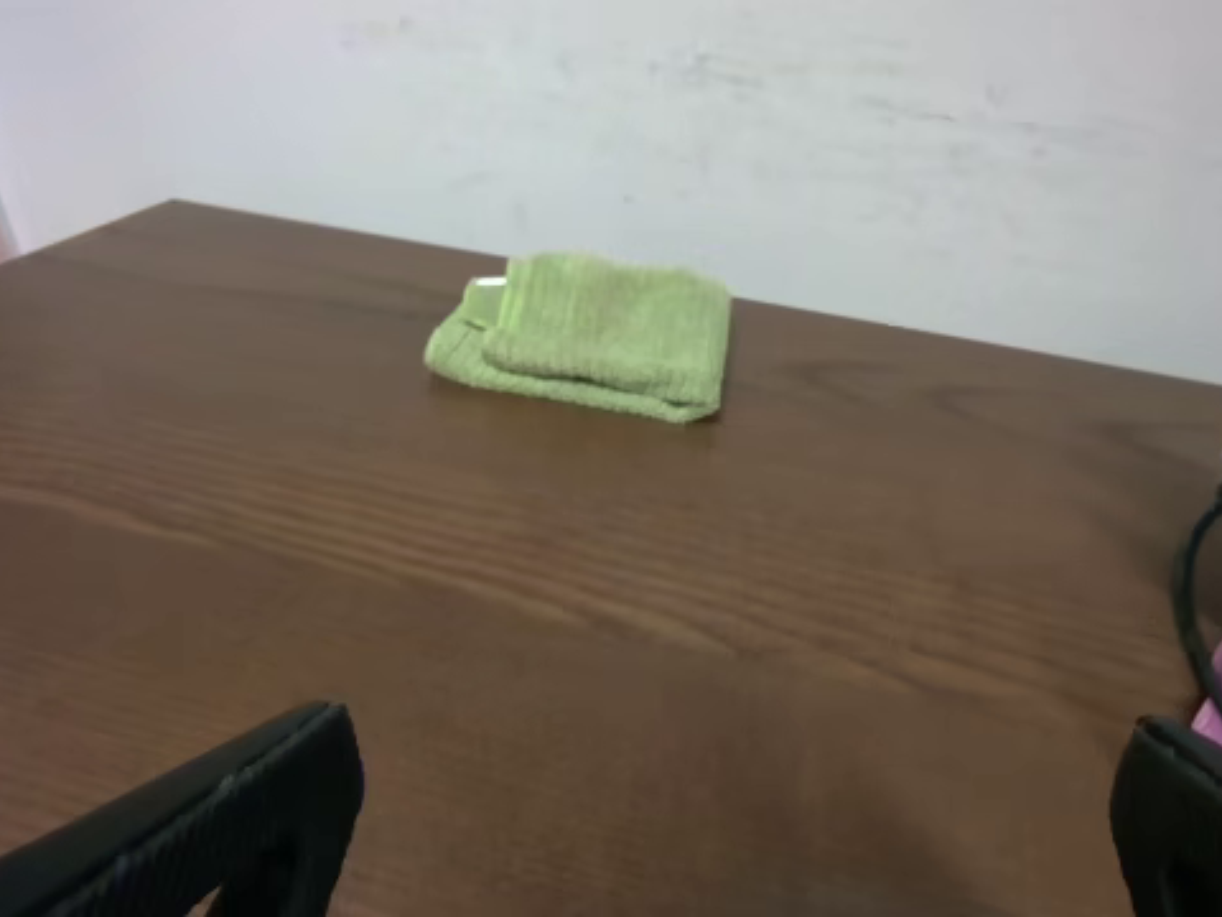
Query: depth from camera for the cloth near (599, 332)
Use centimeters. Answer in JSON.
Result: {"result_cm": 48.2}
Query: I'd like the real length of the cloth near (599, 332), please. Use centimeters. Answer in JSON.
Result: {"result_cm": 15.9}
